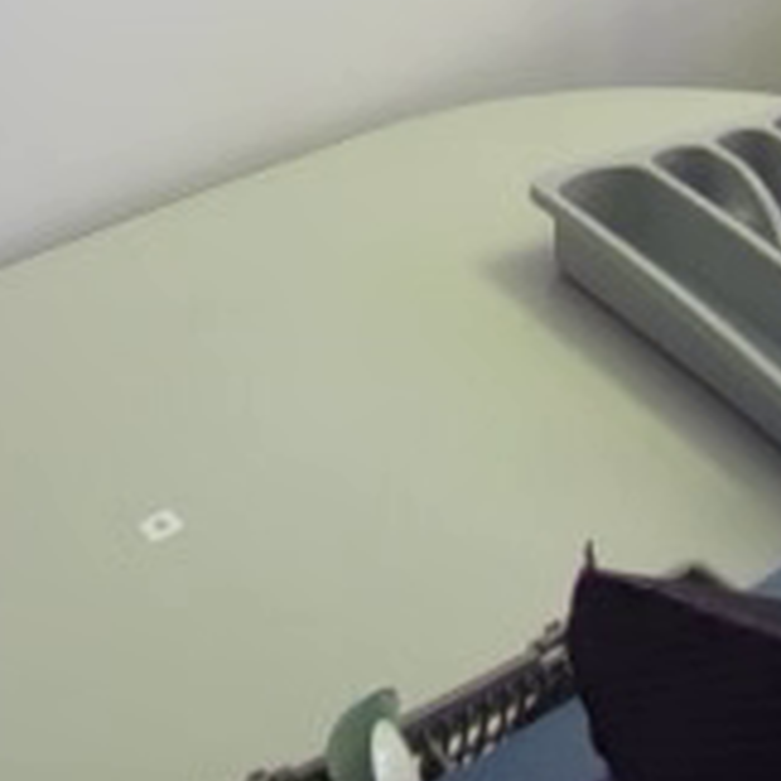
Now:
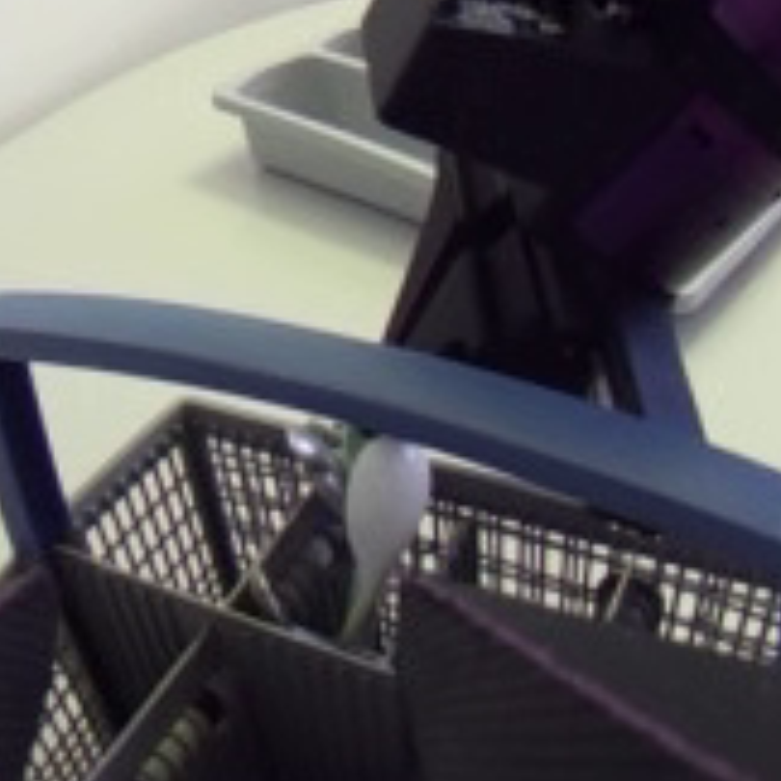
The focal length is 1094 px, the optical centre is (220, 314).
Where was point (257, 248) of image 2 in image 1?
[530, 359]
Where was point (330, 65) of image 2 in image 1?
[653, 181]
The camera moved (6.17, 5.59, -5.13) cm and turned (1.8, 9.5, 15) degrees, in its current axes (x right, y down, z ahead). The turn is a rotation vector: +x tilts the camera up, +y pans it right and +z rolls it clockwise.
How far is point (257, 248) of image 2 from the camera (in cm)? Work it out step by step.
Match in image 1: (530, 359)
Lens distortion: too large to triangulate
Estimated depth: about 66.5 cm
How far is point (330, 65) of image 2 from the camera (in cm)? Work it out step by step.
Match in image 1: (653, 181)
Lens distortion: too large to triangulate
Estimated depth: about 74.2 cm
